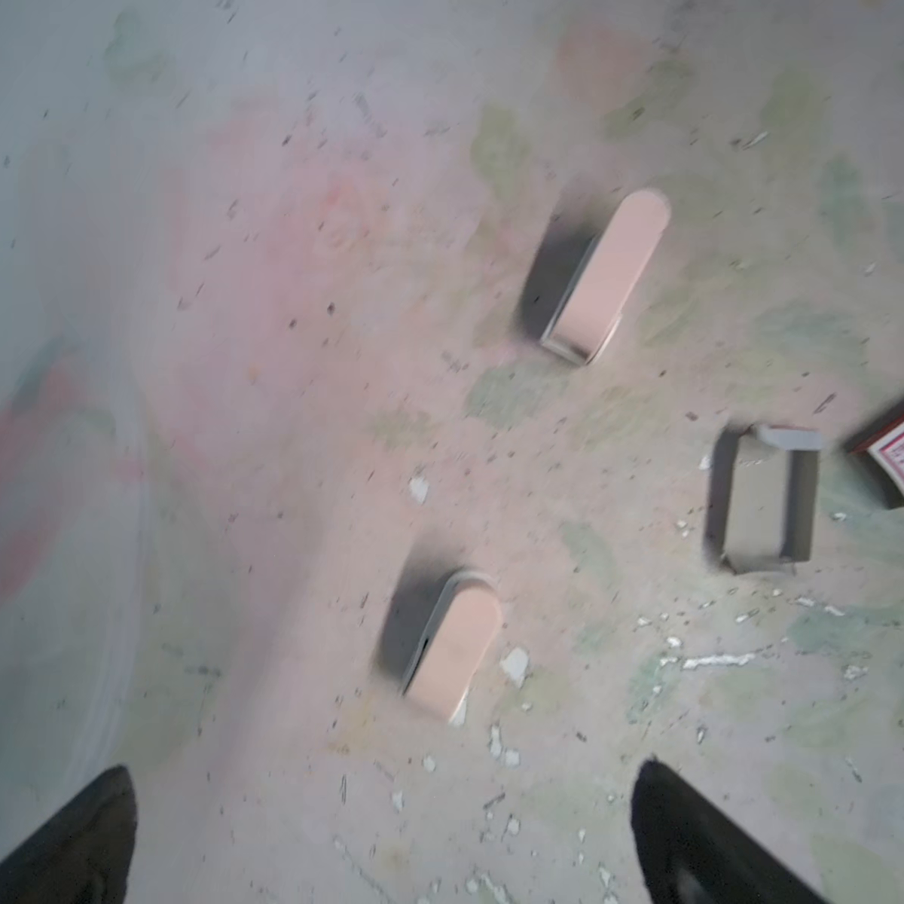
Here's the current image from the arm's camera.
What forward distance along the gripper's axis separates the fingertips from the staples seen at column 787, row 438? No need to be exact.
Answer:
163 mm
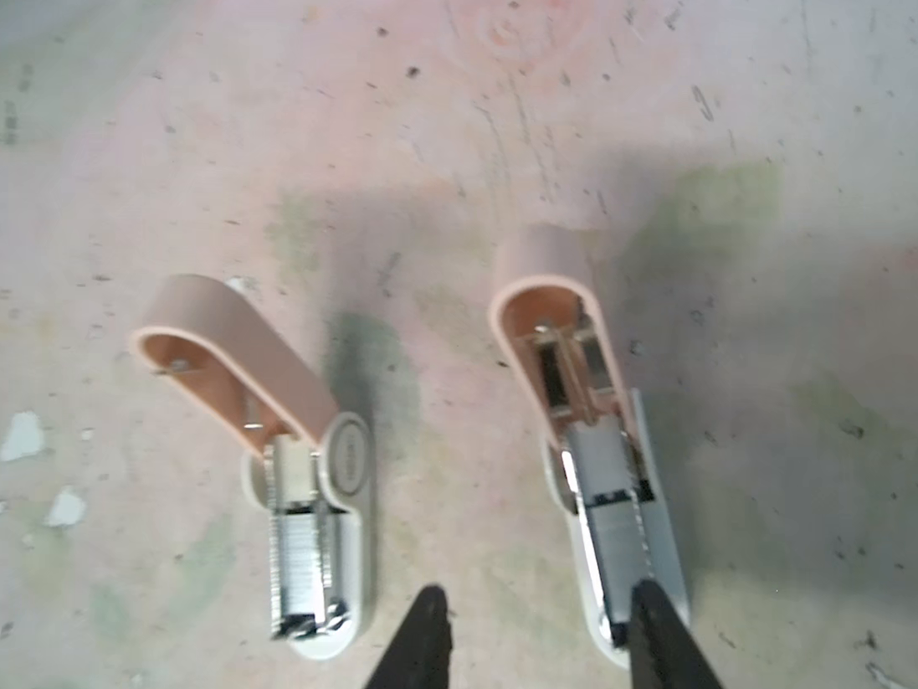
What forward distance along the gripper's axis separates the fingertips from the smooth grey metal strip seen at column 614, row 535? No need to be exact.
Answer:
41 mm
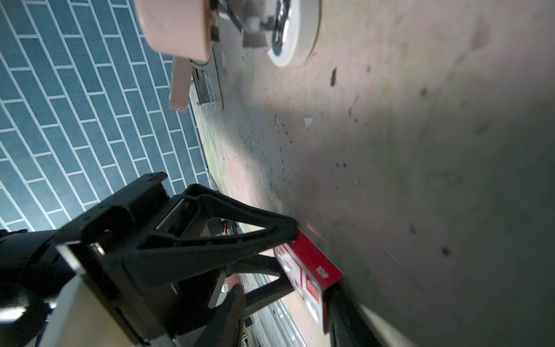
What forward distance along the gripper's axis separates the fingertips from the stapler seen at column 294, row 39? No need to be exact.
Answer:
14 mm
